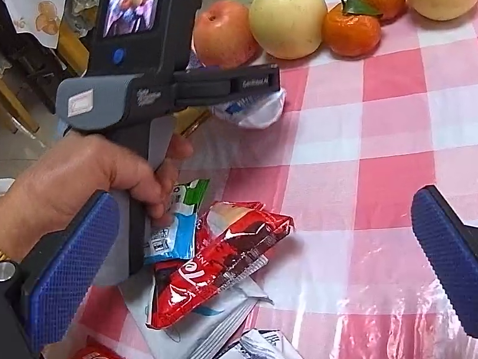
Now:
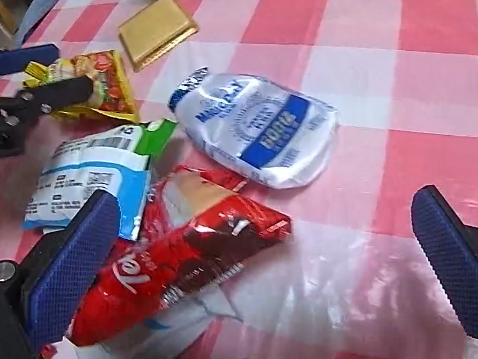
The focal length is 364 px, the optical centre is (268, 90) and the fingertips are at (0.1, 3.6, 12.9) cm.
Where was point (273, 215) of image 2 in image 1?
[281, 217]
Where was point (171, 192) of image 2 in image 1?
[212, 217]
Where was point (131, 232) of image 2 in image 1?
[190, 253]
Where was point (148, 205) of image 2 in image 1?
[197, 232]
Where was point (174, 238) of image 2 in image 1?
[217, 243]
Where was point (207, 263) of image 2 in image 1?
[241, 256]
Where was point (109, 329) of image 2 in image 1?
[178, 313]
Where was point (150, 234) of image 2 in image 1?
[201, 249]
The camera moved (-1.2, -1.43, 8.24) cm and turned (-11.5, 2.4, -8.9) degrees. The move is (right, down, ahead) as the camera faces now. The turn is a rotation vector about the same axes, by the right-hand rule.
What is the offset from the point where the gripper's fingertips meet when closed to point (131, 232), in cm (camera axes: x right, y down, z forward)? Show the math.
In image 1: (190, 253)
Lens distortion: large, but it has little effect on this depth
With the camera's turn undone = (190, 253) rotated by (11.5, -2.4, 8.9) degrees = (162, 159)
Parallax in y = 159 − 232 = -73 px
Pixels from centre = 159 − 90 = 69 px
Depth = (focal length × move down − pixels from centre × move ahead) / parallax = (364 × (-1.43) − 69 × 8.24) / (-73) = (-520.52 − 568.56) / (-73) = -1089.08 / (-73) = 14.9 cm
Right of the camera ≈ -6.3 cm
Down from the camera ≈ 6.5 cm
Offset = (right, down, depth) − fingertips = (-6.3, 6.5, 14.9) − (0.1, 3.6, 12.9) = (-6.4, 2.9, 2.0) cm
If I closed now, would that point be between the fingertips? no
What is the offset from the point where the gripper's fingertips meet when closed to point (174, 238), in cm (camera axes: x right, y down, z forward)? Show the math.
In image 1: (217, 243)
Lens distortion: large, but it has little effect on this depth
With the camera's turn undone = (217, 243) rotated by (11.5, -2.4, 8.9) degrees = (188, 154)
Parallax in y = 154 − 238 = -84 px
Pixels from centre = 154 − 90 = 64 px
Depth = (focal length × move down − pixels from centre × move ahead) / parallax = (364 × (-1.43) − 64 × 8.24) / (-84) = (-520.52 − 527.36) / (-84) = -1047.88 / (-84) = 12.5 cm
Right of the camera ≈ -3.5 cm
Down from the camera ≈ 5.5 cm
Offset = (right, down, depth) − fingertips = (-3.5, 5.5, 12.5) − (0.1, 3.6, 12.9) = (-3.6, 1.9, -0.4) cm
If I closed now, would that point be between the fingertips? maybe
